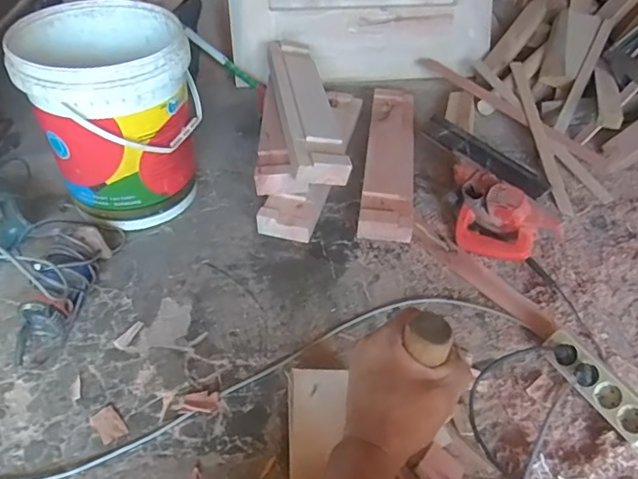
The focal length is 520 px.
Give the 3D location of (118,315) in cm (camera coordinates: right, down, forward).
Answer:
(-36.4, 13.9, 93.7)

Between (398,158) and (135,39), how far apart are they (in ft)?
2.021

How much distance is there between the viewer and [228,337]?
0.908m

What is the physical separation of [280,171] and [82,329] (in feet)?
1.568

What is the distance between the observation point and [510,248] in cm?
101.0

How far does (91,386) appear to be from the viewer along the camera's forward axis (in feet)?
2.760

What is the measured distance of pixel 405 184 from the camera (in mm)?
1138

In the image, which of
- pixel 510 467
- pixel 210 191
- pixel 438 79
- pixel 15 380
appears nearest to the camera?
pixel 510 467

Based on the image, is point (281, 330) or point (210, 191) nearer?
point (281, 330)

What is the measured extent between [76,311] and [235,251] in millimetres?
312

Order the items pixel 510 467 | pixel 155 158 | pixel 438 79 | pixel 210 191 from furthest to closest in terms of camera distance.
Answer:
pixel 438 79 → pixel 210 191 → pixel 155 158 → pixel 510 467

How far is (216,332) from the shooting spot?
3.001 feet

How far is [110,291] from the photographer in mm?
975

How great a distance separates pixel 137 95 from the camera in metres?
0.893

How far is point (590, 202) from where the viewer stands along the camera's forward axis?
3.918 feet

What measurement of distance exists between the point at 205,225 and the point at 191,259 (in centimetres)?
10.5

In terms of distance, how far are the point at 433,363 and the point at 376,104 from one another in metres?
1.101

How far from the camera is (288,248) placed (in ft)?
3.492

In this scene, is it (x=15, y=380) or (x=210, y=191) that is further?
(x=210, y=191)

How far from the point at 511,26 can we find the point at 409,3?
13.78 inches

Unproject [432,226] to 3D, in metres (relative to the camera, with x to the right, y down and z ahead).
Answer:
(0.246, -0.029, 1.117)

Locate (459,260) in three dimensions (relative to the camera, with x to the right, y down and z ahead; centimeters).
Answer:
(28.4, 4.4, 104.6)

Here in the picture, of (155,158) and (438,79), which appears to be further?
(438,79)
